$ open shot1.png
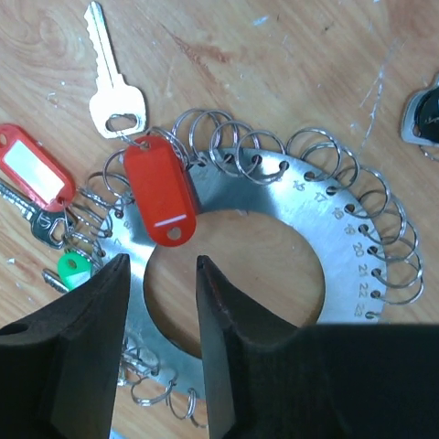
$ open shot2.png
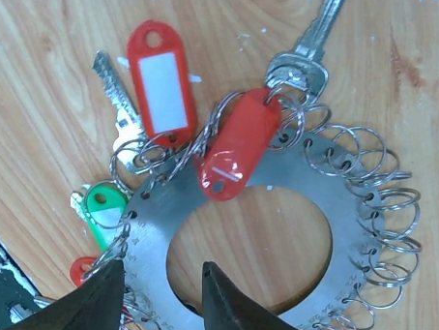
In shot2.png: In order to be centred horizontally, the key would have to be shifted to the left.
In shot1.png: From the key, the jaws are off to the right as seen in the photo.
